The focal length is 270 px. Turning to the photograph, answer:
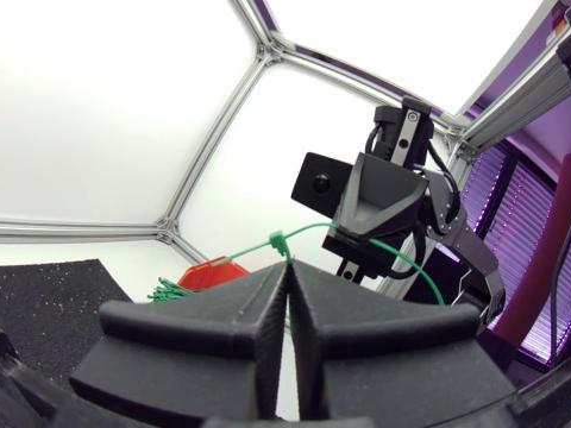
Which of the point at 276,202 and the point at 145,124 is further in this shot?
the point at 276,202

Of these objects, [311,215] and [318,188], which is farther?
[311,215]

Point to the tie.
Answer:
[280,239]

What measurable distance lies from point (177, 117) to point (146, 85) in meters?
0.168

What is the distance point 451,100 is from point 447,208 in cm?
50.5

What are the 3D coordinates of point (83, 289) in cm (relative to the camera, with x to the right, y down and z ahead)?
(-39.6, 15.7, 40.9)

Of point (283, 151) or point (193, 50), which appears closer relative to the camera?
point (193, 50)

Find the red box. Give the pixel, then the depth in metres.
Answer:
[211,274], 0.678 metres

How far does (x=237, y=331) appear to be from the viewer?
4.1cm

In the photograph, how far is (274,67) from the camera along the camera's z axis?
33.35 inches

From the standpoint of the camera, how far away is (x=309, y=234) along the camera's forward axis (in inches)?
31.56

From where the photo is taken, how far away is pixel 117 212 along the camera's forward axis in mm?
680

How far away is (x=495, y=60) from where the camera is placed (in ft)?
1.098

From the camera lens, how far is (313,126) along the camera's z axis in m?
0.810

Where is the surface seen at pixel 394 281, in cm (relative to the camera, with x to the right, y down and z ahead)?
(30.4, 19.3, 70.1)

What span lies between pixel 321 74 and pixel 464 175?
553 millimetres

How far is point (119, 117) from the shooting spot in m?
0.522

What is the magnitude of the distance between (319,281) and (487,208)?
2725 millimetres

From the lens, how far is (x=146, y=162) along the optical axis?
692mm
